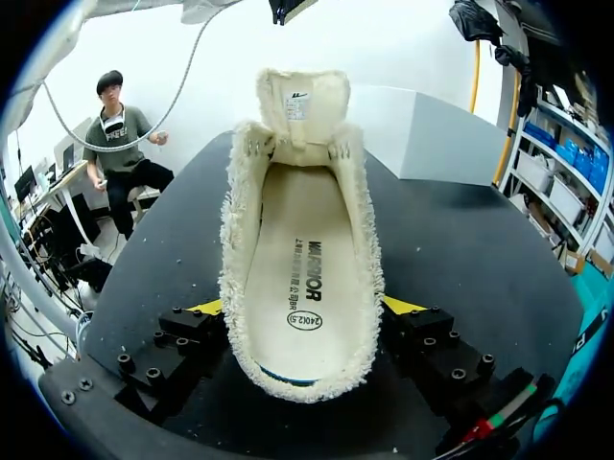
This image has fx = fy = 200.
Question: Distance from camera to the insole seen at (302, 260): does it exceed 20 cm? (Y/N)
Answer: N.

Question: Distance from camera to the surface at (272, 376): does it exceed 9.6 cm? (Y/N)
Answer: N.

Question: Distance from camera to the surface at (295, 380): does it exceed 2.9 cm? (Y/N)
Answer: Y.

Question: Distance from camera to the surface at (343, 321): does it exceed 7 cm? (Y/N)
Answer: Y.

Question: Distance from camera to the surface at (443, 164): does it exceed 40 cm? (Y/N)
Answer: N.

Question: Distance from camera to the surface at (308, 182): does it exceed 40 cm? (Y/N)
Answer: N.

